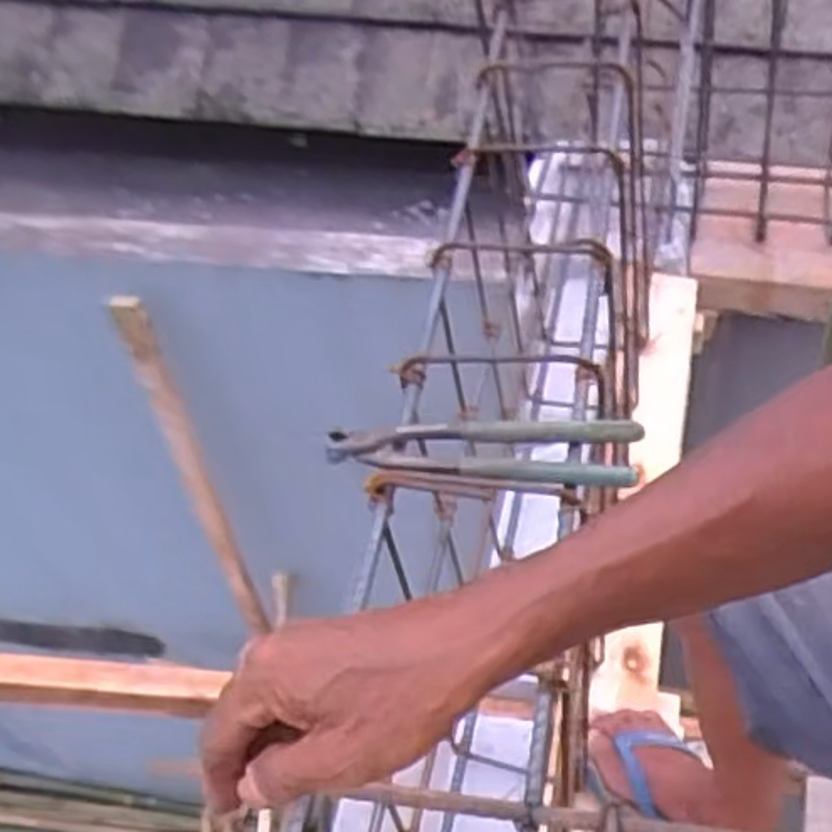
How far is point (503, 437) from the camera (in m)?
0.661
